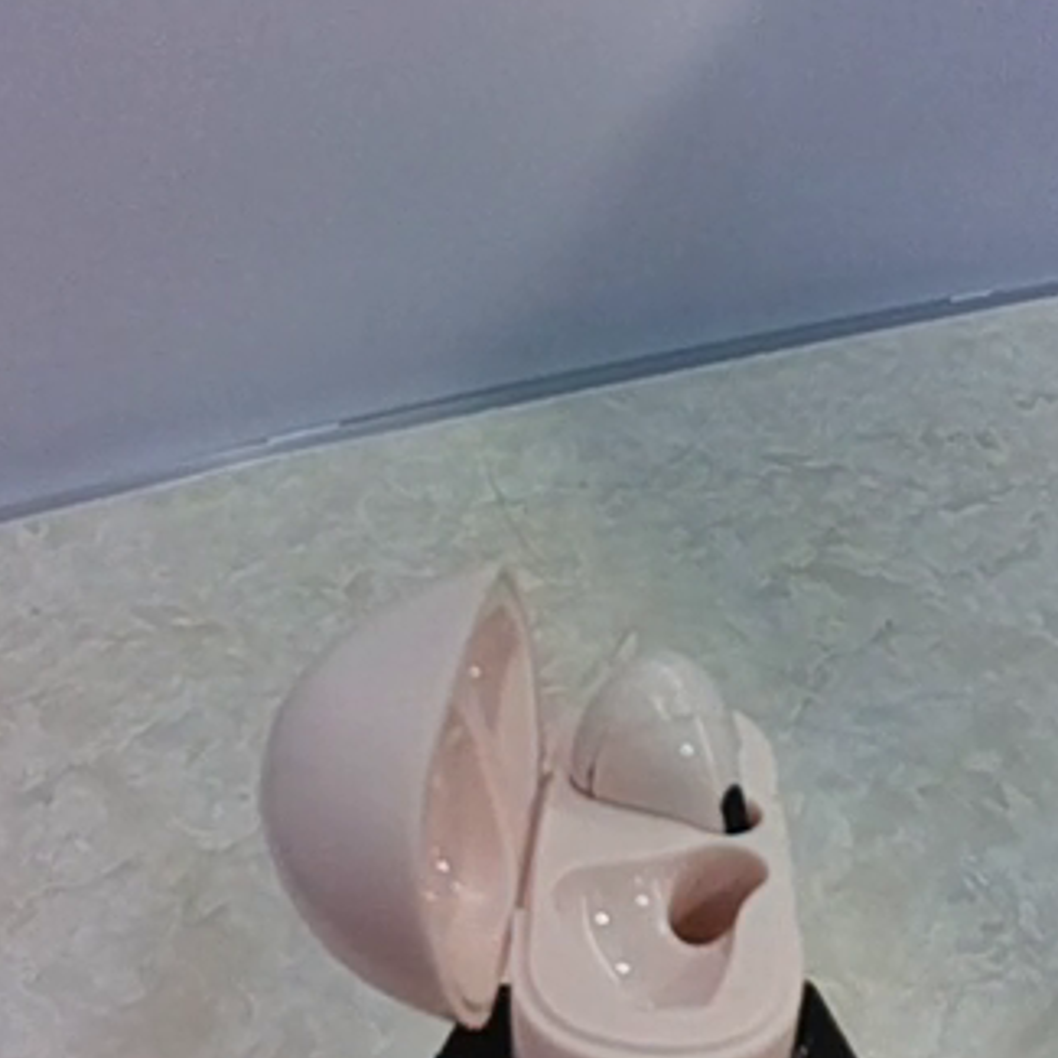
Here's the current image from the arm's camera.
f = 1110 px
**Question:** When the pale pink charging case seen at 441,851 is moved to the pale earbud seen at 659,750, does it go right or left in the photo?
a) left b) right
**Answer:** b

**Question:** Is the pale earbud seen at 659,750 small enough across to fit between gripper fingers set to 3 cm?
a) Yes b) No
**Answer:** a

